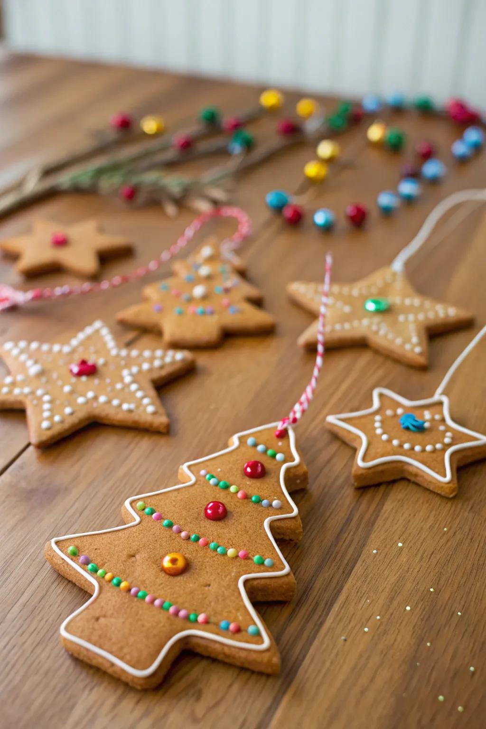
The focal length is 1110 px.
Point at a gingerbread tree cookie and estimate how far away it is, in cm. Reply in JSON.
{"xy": [190, 564], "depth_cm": 34.2}
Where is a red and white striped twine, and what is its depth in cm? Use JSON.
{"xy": [319, 356], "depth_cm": 41.6}
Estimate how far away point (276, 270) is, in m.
0.486
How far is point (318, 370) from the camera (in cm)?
41.7
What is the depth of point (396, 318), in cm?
44.4
